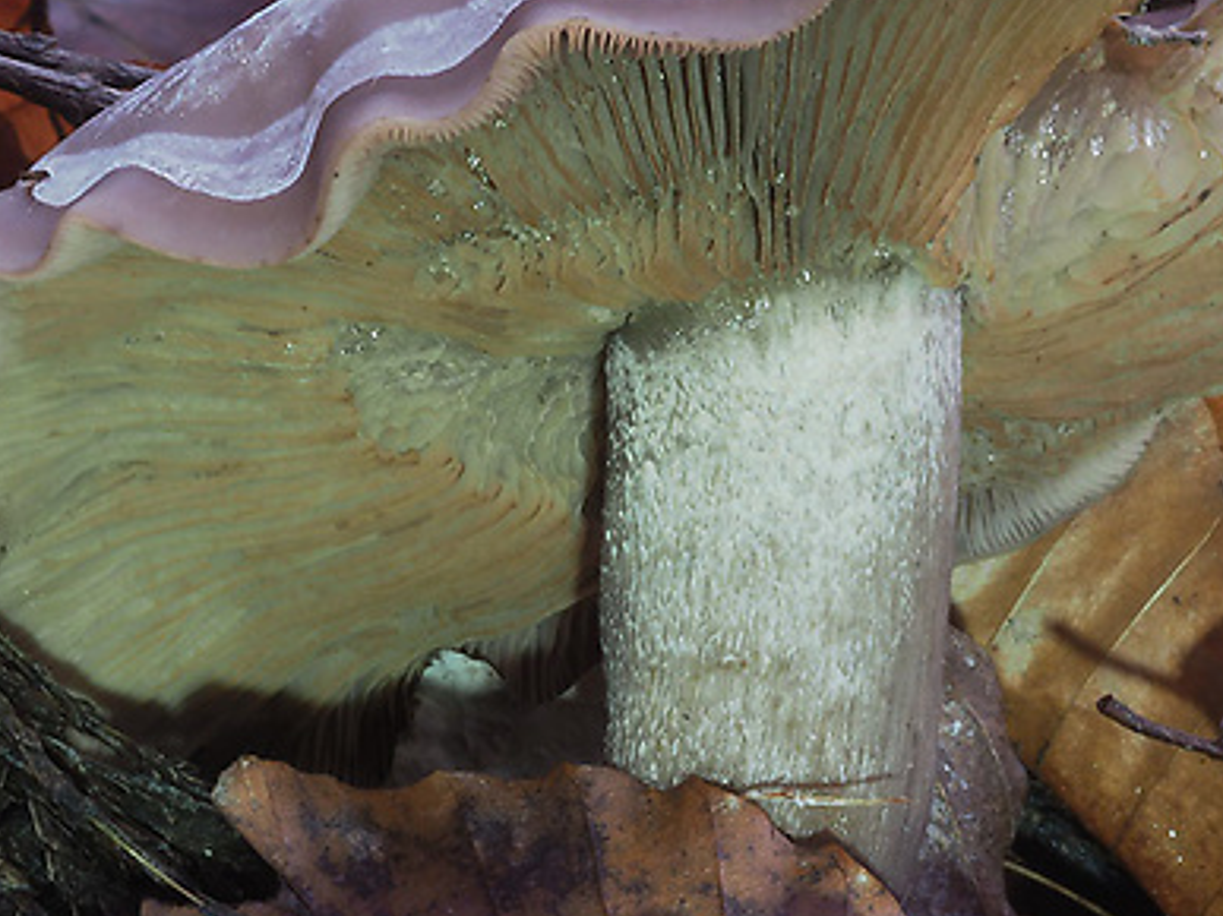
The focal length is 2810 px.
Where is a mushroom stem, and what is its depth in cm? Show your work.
Pixel: (785, 548)
Endpoints: (785, 289), (791, 832)
Span in pixels = √((791 − 785)² + (832 − 289)²) = 543 px
Actual span ≈ 3.8 cm
Depth = focal length × actual span ÷ span in pixels = 2810 × 3.8 ÷ 543 = 19.7 cm
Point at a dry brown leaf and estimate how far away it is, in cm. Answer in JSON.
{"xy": [1151, 655], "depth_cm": 21.5}
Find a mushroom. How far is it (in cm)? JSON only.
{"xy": [696, 257], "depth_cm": 18.4}
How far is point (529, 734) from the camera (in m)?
0.23
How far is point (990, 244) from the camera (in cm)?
19.1
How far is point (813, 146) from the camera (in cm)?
17.7
